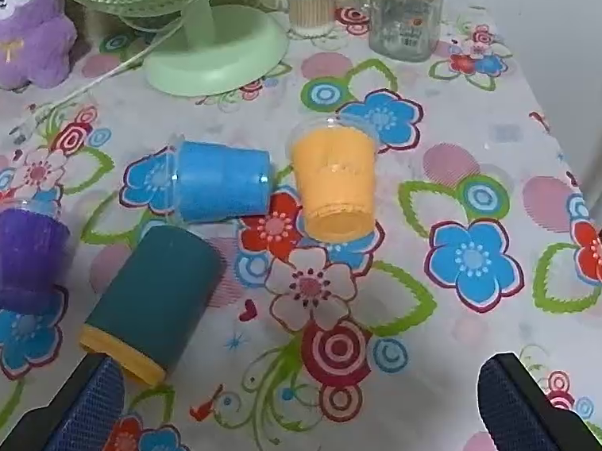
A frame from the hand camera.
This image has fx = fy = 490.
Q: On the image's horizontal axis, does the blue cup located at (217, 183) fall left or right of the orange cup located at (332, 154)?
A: Left
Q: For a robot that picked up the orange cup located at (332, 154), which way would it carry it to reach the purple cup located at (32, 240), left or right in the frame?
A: Left
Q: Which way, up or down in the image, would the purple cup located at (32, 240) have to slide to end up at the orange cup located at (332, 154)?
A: Up
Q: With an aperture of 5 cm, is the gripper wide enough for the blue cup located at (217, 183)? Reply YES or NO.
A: NO
